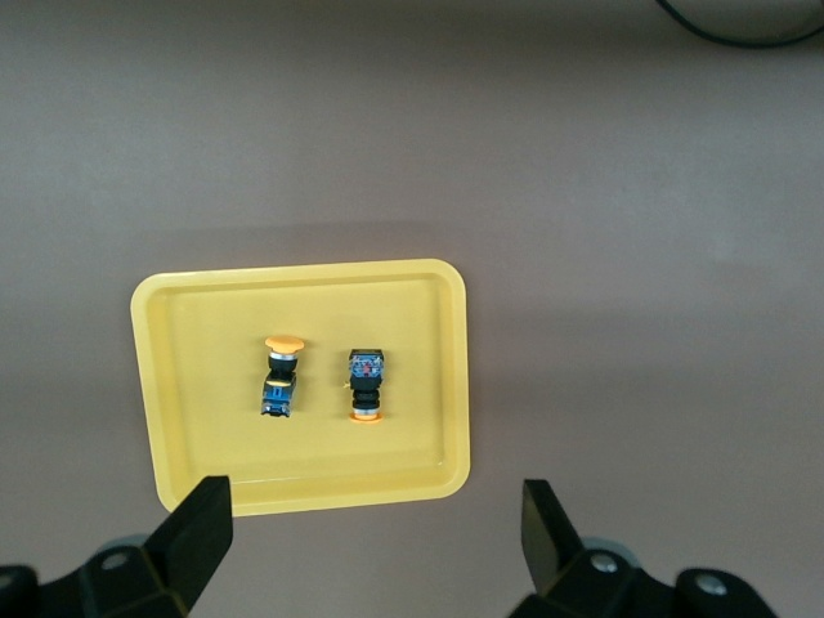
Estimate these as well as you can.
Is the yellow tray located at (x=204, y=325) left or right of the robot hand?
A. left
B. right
A
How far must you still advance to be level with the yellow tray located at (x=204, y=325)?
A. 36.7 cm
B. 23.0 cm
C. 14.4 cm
A
